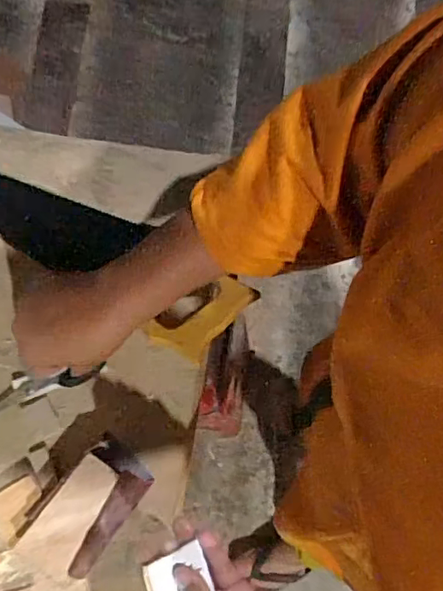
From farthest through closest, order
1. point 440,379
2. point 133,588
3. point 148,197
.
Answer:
1. point 148,197
2. point 133,588
3. point 440,379

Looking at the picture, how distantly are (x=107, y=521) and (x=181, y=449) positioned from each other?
0.092 meters

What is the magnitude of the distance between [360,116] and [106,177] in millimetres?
329

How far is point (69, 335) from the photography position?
0.467 meters

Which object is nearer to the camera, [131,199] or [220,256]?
[220,256]

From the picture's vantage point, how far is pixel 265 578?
1187 mm

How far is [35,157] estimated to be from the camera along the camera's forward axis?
647 millimetres

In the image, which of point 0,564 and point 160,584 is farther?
point 0,564

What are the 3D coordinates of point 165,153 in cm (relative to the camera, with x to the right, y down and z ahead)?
(-5.9, -15.2, 63.7)

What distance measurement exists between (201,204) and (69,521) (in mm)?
301

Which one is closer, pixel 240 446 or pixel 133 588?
pixel 133 588

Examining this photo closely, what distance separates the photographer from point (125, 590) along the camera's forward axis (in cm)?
49.8

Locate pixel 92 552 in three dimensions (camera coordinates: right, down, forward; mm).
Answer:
(-114, 229, 494)

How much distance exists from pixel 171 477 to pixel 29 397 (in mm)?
158

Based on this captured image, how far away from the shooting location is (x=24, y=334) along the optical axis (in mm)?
464

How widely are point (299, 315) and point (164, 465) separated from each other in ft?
3.040

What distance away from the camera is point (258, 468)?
132.0 centimetres

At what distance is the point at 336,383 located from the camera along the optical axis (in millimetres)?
408

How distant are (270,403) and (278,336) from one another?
0.553 feet

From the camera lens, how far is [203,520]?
129.8 cm

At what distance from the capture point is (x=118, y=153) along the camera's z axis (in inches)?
25.20

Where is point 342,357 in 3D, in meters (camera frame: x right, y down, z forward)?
(0.086, 0.044, 0.393)

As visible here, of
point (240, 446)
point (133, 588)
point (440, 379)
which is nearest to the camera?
point (440, 379)
